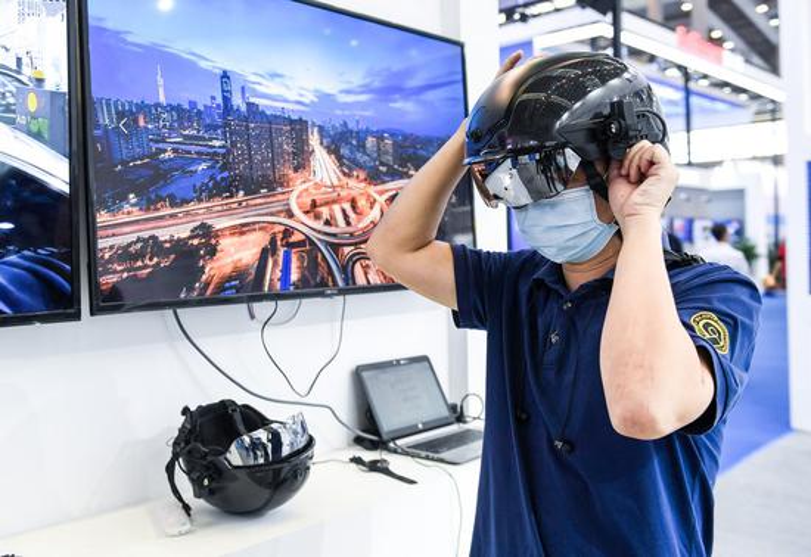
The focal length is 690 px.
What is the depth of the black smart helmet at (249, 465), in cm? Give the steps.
Opposite edges: (169, 457), (313, 457)
True span ≈ 33.1 cm
Span in pixels = 313 - 169 = 144 px
Distance = focal length · true span / span in pixels = 690 · 33.1 / 144 = 158.6 cm
